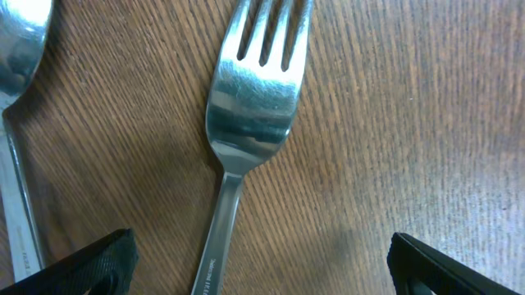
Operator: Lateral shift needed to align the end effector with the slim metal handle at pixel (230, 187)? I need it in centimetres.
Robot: Roughly 1 centimetre left.
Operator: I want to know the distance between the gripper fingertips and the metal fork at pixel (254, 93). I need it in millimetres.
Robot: 53 millimetres away.
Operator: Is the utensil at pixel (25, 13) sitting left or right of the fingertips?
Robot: Going by the photo, left.
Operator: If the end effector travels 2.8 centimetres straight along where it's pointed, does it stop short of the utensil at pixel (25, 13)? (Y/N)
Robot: N
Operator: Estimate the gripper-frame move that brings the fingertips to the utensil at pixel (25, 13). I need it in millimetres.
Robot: Shift 71 millimetres to the left, 75 millimetres up and 17 millimetres forward.
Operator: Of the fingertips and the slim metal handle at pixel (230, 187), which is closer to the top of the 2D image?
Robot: The slim metal handle at pixel (230, 187) is closer to the top edge than the fingertips.
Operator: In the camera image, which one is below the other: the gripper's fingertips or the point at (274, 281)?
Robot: In the camera image, the point at (274, 281) is below the gripper's fingertips.
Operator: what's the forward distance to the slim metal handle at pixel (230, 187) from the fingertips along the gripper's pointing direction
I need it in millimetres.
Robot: The slim metal handle at pixel (230, 187): 15 millimetres.
